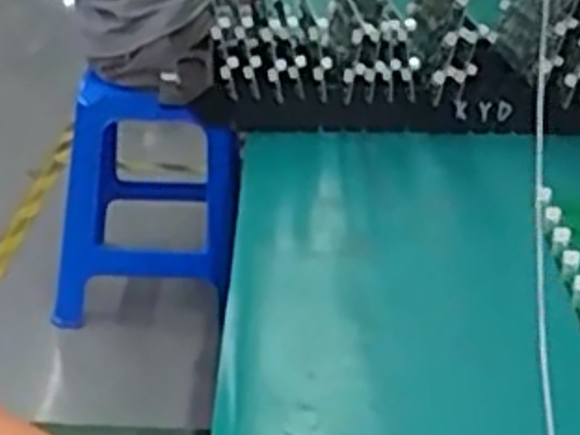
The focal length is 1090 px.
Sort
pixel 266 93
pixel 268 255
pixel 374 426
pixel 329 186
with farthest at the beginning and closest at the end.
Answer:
pixel 266 93, pixel 329 186, pixel 268 255, pixel 374 426

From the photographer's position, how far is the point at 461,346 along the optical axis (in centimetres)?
51.4

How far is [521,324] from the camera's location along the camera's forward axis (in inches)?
20.28

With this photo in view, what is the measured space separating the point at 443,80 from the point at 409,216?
0.161m

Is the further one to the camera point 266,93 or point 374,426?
point 266,93

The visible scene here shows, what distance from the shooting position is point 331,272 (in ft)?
1.911

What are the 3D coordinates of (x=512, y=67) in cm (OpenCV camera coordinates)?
(16.9, -11.4, 82.0)

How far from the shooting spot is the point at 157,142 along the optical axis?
2.818 metres

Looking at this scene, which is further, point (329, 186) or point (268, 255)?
point (329, 186)

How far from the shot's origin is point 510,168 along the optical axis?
72.1cm

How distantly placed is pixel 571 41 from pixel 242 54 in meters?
0.228

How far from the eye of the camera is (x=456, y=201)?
648mm

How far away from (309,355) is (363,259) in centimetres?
6.3

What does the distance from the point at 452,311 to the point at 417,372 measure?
36 millimetres

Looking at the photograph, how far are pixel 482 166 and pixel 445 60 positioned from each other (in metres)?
0.080

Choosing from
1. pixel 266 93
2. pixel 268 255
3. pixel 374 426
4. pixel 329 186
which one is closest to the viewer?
pixel 374 426

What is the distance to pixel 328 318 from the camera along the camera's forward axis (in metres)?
0.561

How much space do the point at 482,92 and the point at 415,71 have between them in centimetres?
5.5

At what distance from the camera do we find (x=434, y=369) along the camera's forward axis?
51.7cm

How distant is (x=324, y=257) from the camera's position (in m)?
0.592

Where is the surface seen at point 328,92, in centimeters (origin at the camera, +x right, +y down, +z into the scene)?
(2.6, -8.6, 74.1)

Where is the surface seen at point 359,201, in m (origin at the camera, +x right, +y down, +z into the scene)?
(0.041, -0.009, 0.641)

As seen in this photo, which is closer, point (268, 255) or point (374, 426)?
point (374, 426)
